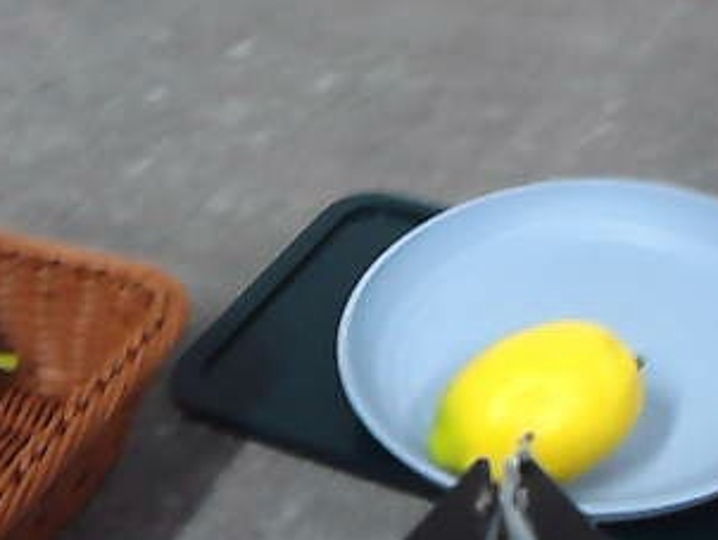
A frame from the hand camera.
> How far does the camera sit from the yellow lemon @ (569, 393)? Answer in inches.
Approximately 14.4 inches
